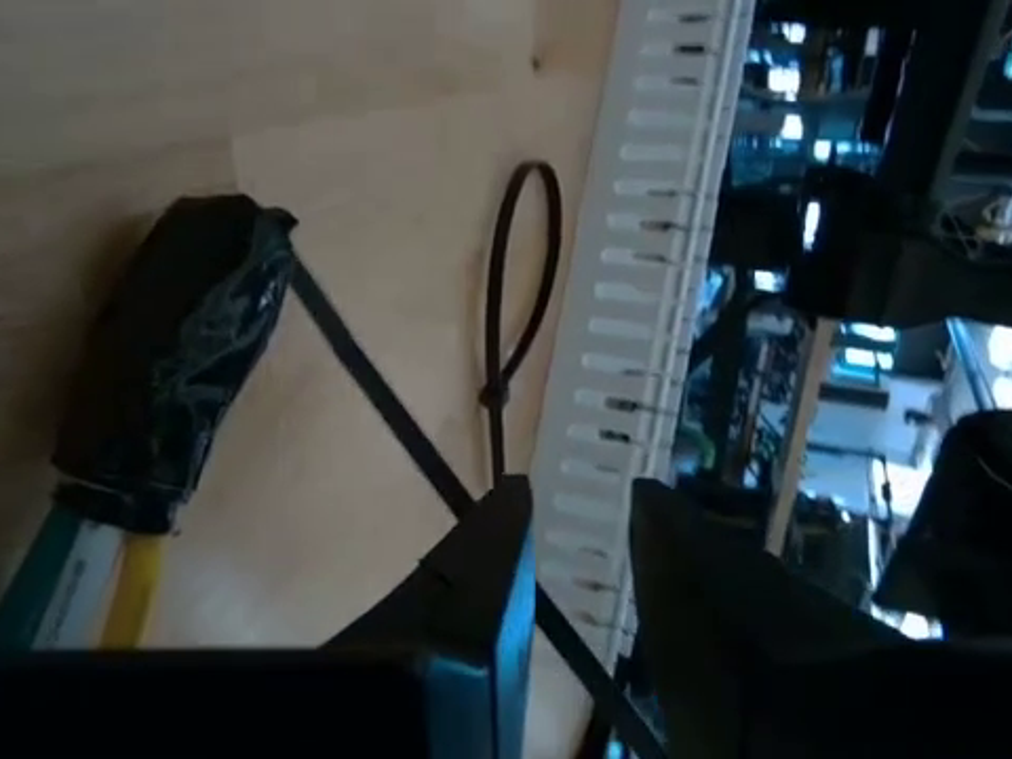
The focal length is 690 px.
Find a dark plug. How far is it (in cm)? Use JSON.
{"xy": [176, 359], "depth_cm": 8.5}
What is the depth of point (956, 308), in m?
0.390
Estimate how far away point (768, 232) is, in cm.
43.7
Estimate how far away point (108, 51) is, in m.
0.080
